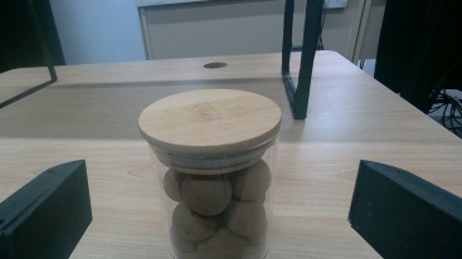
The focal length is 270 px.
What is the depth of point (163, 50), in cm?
166.5
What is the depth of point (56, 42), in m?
1.54
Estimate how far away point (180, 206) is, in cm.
14.7
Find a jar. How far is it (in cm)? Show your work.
Position in the image: (209, 128)
Edges: (157, 177), (272, 188)
Apparent size = √((272 - 157)² + (188 - 177)²) = 116 px
Physical size ≈ 6.5 cm
Distance = focal length × physical size / apparent size = 270 × 6.5 / 116 = 15.1 cm
